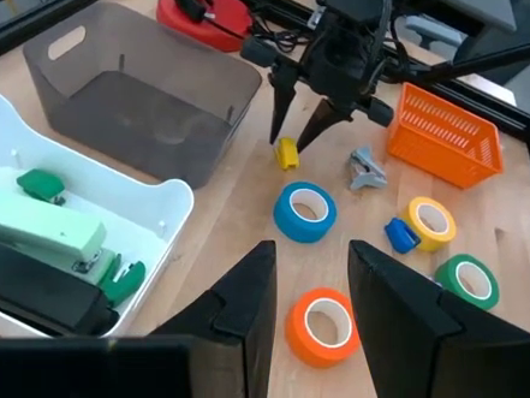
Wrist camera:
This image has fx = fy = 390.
Input: With pixel x increasing to the right, is the image centre's x minus the white bin seen at (170, 200)'s x-coordinate positive or negative?
Output: Positive.
Input: To keep the part of the white bin seen at (170, 200) in view, which half of the photo should you cover, the left or right?
Output: Right.
Input: If the green stapler seen at (21, 223) were pushed a little toward the right edge of the frame, would it get farther from the centre?
Output: No.
